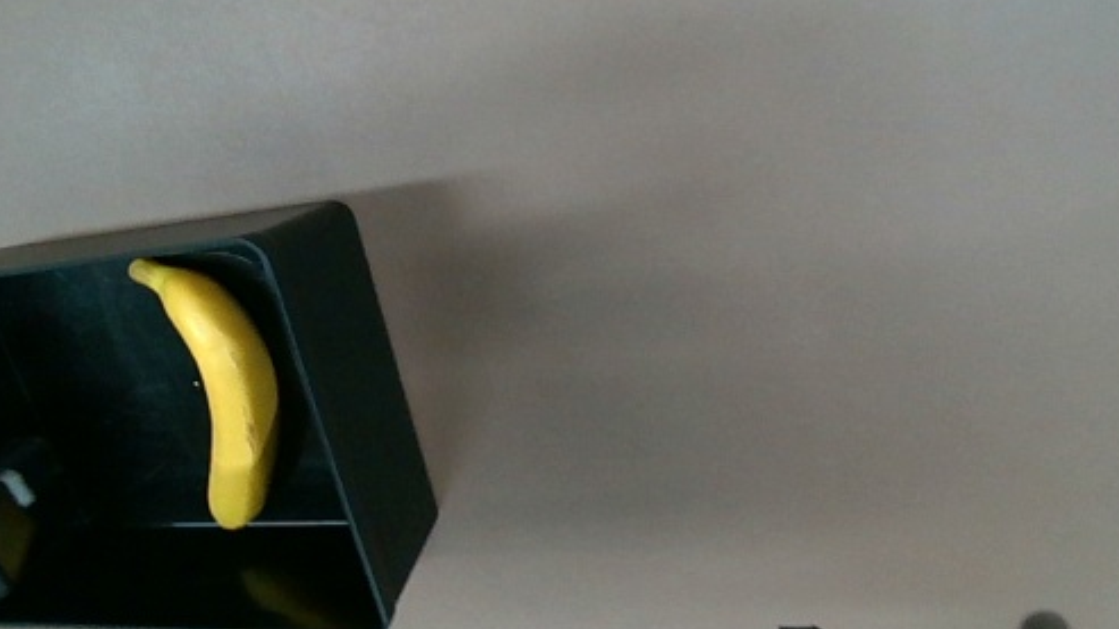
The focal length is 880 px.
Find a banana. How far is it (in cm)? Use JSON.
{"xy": [237, 371], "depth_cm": 51.1}
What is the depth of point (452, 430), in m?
0.546
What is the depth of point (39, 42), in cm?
51.0
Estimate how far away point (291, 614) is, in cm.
52.1
